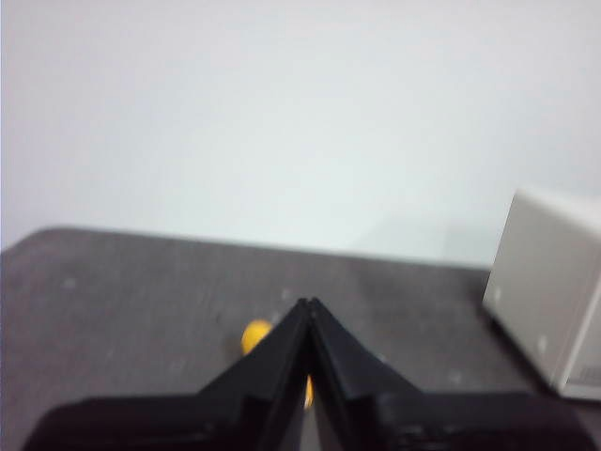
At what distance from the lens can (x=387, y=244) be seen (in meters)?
0.855

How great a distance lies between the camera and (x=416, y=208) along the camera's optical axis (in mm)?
834

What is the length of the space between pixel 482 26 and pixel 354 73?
229mm

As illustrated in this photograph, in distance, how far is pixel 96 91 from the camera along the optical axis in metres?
0.708

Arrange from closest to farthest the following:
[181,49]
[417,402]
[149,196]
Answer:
[417,402] → [181,49] → [149,196]

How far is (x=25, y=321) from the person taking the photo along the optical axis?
50.0 centimetres

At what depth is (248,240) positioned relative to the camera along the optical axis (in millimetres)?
821

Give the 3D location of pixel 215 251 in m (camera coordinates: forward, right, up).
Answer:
(0.768, -0.166, -0.045)

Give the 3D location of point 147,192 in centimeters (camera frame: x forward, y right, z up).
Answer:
(77.1, -28.8, 6.1)

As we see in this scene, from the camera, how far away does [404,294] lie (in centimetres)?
70.3

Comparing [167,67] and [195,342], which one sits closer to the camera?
[195,342]

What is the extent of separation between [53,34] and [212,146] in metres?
0.294

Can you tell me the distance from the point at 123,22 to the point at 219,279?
0.435m

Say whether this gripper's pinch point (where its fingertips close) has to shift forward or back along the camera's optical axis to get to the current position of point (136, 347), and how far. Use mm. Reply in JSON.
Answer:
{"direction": "forward", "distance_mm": 360}

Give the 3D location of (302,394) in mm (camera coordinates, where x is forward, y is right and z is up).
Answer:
(110, -1, -43)

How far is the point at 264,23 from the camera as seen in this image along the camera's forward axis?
0.699 m

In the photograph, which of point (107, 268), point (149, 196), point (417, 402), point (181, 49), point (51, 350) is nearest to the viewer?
point (417, 402)

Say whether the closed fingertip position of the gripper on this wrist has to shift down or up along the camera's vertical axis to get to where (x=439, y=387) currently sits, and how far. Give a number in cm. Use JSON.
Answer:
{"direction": "down", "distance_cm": 15.3}

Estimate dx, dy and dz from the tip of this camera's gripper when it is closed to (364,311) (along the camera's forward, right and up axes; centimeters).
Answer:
(50.6, 8.4, -9.6)

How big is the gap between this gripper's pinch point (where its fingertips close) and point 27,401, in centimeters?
39.1

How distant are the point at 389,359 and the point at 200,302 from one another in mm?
266

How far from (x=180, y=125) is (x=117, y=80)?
0.390 ft

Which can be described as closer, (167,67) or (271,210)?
(167,67)

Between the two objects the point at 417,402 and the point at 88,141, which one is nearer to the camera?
the point at 417,402

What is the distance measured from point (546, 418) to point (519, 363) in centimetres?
58.1

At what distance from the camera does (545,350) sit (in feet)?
1.629

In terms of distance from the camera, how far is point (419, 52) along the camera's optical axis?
0.736 m
